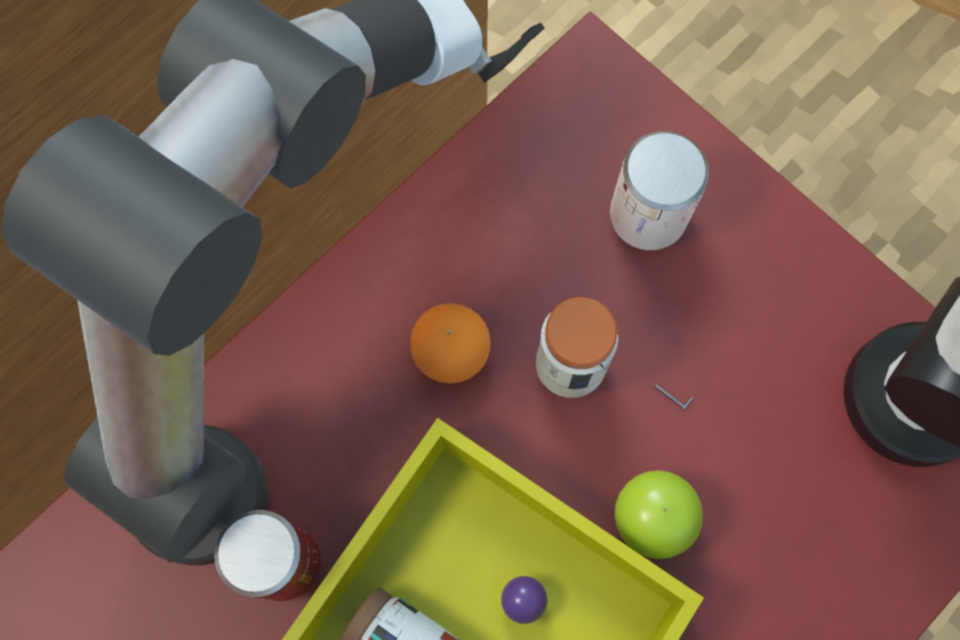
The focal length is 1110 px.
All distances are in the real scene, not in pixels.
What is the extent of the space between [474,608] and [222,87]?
0.511 metres

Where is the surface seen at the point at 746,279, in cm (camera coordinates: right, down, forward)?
(25.0, -3.8, 104.0)

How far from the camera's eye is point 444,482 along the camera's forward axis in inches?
38.81

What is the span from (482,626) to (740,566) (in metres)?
0.231

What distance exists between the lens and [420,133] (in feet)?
4.787

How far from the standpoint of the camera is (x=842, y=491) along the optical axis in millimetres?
985

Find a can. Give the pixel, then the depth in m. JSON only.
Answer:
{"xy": [267, 557], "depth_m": 0.852}

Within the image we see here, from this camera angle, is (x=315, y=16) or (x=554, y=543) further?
(x=554, y=543)

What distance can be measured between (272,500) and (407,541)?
0.126 m

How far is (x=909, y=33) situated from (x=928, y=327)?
1.168 metres

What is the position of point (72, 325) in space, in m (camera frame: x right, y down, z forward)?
(-0.412, 0.006, 1.122)

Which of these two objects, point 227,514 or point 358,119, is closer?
point 227,514

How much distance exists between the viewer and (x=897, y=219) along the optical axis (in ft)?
5.836

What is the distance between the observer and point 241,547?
33.62 inches

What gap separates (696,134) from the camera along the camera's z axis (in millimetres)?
1081

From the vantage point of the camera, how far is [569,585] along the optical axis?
0.961 metres

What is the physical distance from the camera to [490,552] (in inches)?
38.15

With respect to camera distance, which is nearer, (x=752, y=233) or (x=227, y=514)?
(x=227, y=514)
